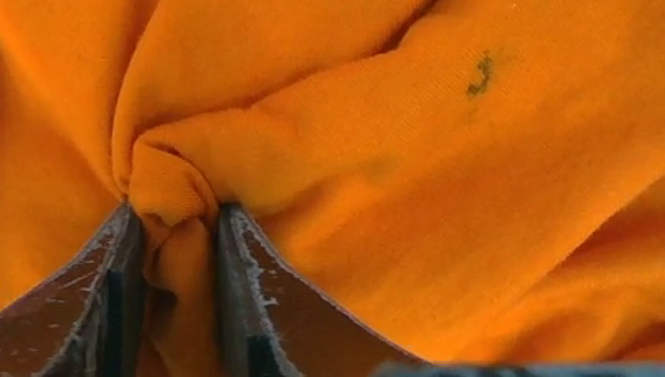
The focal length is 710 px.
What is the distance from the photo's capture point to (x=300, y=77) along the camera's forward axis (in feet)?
0.43

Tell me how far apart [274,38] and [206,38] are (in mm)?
12

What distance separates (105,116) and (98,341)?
0.06 meters

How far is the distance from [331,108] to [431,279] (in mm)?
37

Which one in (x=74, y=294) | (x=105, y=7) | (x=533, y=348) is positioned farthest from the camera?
(x=533, y=348)

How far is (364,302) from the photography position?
0.14 m

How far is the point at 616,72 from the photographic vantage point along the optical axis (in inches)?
5.42

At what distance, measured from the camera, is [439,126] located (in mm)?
134

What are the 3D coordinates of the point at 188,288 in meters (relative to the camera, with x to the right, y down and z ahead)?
(-0.027, 0.018, 0.131)

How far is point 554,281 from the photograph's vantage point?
0.492 ft

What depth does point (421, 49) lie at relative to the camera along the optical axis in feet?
0.43

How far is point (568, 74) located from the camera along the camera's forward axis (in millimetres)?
137

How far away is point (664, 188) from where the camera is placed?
153 mm

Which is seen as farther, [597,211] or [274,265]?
[597,211]

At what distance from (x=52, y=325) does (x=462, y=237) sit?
0.268 ft

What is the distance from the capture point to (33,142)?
0.439 ft

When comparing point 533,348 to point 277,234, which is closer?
point 277,234

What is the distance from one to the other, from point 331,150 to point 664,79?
0.06 m

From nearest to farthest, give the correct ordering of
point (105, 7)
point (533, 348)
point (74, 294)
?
point (74, 294) → point (105, 7) → point (533, 348)

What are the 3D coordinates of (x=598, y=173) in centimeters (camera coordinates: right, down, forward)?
(4.7, -0.3, 13.9)

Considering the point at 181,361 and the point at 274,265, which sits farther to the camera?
the point at 181,361

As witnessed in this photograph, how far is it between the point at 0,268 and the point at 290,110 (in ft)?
0.22

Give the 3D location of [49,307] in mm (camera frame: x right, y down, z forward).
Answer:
(-35, 15, 85)
